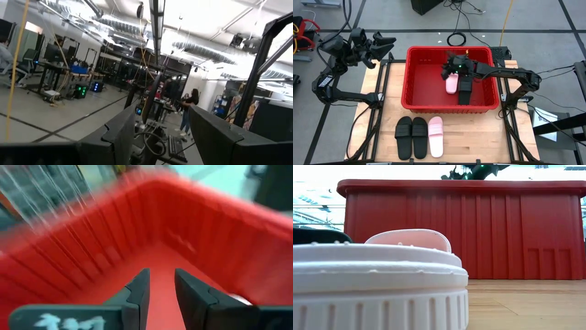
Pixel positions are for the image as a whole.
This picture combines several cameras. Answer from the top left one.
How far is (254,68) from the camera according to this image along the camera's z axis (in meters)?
0.698

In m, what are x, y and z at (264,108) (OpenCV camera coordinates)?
(2.650, 0.551, 3.316)

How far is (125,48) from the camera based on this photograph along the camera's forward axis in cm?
602.9

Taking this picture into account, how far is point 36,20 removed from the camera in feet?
16.857

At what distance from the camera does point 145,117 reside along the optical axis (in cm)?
128.1

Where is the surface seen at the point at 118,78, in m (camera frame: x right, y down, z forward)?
(-1.185, -0.222, 6.098)

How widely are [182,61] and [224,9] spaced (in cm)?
290.9

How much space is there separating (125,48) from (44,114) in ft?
12.456

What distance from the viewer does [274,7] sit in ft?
8.289

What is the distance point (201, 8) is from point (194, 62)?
268.9cm

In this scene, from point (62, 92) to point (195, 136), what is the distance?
5.153 metres

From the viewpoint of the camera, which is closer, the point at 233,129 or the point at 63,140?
the point at 233,129

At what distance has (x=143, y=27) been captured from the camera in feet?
15.104

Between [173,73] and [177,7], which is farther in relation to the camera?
[173,73]

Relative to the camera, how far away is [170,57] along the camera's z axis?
590.3 cm

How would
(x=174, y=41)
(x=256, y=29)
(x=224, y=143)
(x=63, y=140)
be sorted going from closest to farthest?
(x=224, y=143) → (x=63, y=140) → (x=256, y=29) → (x=174, y=41)

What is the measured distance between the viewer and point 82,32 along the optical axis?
575.6 cm
